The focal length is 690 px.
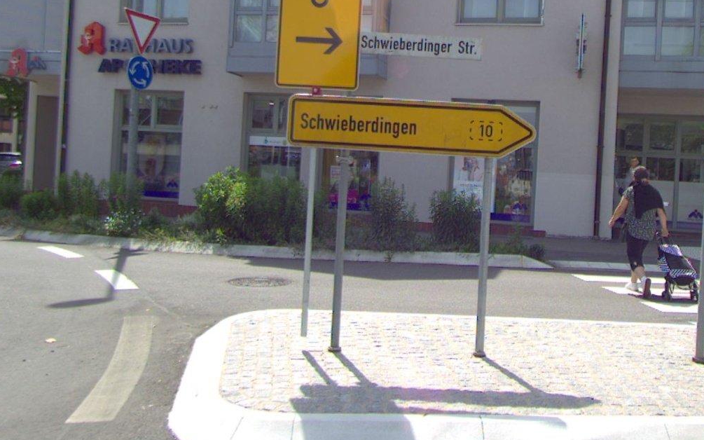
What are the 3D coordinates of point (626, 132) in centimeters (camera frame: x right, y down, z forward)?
(681, -206, 1648)

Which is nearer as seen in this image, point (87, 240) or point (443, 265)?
point (443, 265)

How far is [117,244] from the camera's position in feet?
37.8

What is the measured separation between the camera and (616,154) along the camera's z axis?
15.3 meters

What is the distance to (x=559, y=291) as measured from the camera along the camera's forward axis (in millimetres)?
7938

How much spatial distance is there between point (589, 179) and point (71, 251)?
30.8ft

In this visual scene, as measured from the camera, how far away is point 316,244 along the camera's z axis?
10956 millimetres

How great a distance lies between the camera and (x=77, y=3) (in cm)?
1690

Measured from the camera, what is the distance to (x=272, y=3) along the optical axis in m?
4.92

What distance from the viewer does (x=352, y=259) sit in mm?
10185

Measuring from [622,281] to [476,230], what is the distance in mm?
5110

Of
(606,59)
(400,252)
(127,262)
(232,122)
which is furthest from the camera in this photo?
(232,122)

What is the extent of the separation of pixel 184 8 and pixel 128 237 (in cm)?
647

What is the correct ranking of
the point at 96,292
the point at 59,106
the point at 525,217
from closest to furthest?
the point at 96,292 < the point at 525,217 < the point at 59,106

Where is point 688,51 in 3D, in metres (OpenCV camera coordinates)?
(6.64, -3.19, 12.93)

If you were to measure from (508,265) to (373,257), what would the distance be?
6.56ft

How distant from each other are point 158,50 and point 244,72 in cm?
227

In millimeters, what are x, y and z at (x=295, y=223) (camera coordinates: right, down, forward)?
(-895, 50, 11271)

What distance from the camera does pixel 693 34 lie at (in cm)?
1287

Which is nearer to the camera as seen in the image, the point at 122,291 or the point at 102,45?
the point at 122,291

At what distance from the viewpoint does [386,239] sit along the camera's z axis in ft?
35.5

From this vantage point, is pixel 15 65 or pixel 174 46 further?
pixel 15 65

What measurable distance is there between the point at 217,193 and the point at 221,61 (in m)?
4.37
